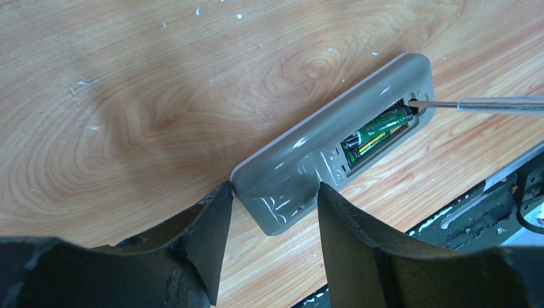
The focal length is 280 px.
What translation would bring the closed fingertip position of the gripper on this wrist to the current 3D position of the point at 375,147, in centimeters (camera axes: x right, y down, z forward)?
(5.9, -2.3, 1.2)

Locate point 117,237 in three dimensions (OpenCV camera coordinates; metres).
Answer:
(-0.079, 0.040, 0.137)

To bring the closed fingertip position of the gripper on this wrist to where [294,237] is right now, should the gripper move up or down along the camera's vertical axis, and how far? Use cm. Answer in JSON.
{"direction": "down", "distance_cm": 3.7}

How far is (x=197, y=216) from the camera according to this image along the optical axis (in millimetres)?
95

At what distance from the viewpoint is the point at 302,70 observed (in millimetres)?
145

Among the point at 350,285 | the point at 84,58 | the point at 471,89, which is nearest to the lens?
the point at 350,285

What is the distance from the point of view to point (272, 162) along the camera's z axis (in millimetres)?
138

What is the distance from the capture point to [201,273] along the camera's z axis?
8.4 cm

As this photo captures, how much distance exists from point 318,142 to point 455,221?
21.6 centimetres

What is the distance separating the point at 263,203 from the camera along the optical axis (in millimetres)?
143

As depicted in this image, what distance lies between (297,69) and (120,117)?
0.283 feet

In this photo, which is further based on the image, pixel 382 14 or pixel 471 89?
pixel 471 89

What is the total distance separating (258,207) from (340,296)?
0.061 metres

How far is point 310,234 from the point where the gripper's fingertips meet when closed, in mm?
63

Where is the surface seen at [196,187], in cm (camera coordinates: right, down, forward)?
(-4.2, 1.6, 14.5)

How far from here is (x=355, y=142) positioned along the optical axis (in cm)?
15.0

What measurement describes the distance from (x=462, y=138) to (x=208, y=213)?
220 mm

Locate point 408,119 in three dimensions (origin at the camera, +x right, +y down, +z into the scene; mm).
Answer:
(76, -21, 159)

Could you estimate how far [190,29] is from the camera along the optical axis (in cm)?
11.7

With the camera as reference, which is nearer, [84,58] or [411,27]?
[84,58]

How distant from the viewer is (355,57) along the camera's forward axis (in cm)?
15.5

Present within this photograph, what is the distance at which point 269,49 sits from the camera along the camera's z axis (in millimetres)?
133

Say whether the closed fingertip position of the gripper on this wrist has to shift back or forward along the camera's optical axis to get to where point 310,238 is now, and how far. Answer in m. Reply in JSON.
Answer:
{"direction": "forward", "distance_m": 0.046}

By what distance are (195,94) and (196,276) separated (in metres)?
0.080

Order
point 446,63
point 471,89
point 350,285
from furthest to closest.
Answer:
1. point 471,89
2. point 446,63
3. point 350,285

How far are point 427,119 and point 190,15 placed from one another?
5.64 inches

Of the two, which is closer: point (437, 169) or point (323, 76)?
point (323, 76)
